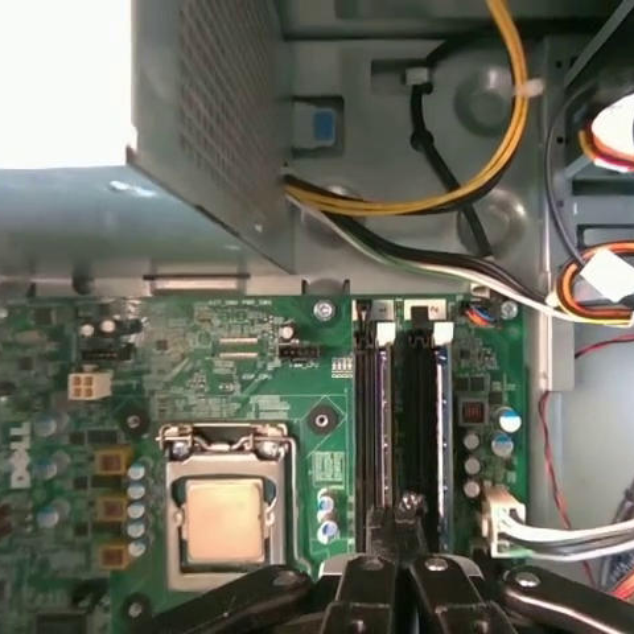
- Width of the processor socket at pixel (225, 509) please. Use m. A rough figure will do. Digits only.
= 0.03
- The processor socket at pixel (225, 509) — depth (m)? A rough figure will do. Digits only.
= 0.20
